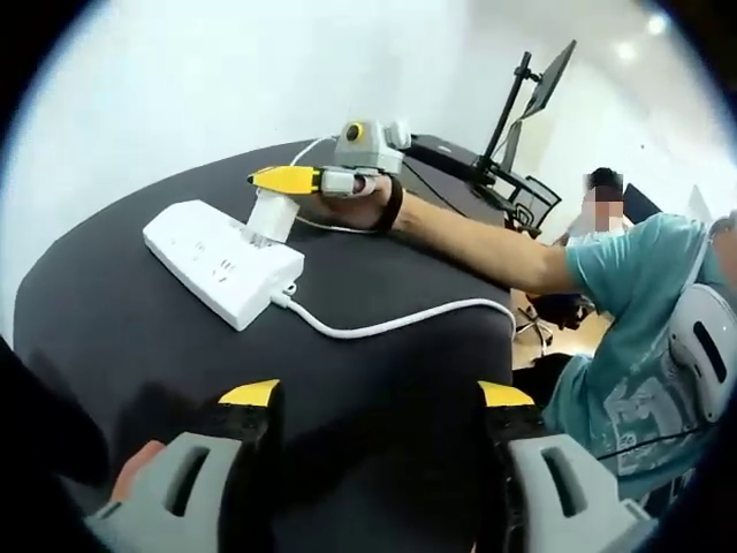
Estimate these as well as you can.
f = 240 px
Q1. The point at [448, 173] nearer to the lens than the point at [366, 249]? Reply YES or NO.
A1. NO

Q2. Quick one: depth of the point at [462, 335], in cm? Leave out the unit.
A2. 25.5

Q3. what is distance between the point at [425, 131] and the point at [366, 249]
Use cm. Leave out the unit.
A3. 201.1

